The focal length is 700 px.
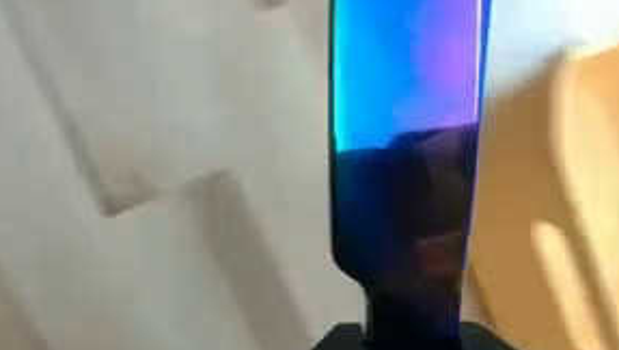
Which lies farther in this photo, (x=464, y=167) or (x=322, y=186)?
(x=322, y=186)

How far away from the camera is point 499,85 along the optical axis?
0.291 meters

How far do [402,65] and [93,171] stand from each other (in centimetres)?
15.7

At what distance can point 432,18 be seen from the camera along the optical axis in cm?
8.5

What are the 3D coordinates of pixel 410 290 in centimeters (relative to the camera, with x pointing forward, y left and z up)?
(9.0, -1.3, -1.5)

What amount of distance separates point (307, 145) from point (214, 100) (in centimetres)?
3.6

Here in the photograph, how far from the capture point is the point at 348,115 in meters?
0.087

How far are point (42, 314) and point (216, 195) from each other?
65 mm

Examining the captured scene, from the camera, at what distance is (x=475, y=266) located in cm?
25.9

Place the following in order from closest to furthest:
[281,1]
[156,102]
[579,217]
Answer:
[579,217] → [156,102] → [281,1]

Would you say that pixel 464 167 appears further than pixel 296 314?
No

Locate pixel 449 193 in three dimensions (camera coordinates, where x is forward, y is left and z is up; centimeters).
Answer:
(8.8, -1.8, -0.2)

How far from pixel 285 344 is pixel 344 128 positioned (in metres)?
0.164

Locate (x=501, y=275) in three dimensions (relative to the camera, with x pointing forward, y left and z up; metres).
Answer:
(0.243, -0.068, -0.035)

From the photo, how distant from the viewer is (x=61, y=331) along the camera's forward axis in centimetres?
21.0

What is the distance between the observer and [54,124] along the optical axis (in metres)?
0.219

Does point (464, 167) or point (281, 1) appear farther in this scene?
point (281, 1)

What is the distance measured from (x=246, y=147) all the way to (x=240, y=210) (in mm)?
22

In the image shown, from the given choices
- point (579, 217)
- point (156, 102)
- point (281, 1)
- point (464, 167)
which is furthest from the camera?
point (281, 1)

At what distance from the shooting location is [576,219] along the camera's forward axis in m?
0.198

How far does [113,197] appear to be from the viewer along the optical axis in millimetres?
223

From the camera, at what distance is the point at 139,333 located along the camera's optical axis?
21.9 cm
